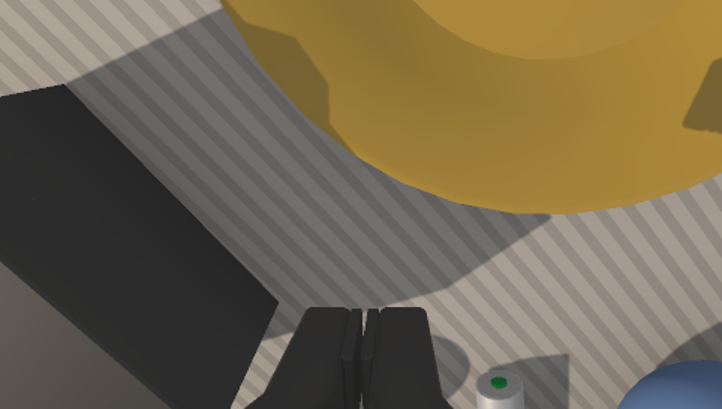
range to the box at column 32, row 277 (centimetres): 12.7
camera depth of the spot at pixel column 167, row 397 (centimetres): 13.4
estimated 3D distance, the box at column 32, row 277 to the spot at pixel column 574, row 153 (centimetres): 14.9
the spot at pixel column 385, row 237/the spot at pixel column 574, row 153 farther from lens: spot at pixel column 385, row 237
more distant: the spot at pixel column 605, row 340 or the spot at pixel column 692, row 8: spot at pixel column 605, row 340
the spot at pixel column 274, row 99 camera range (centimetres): 18.0
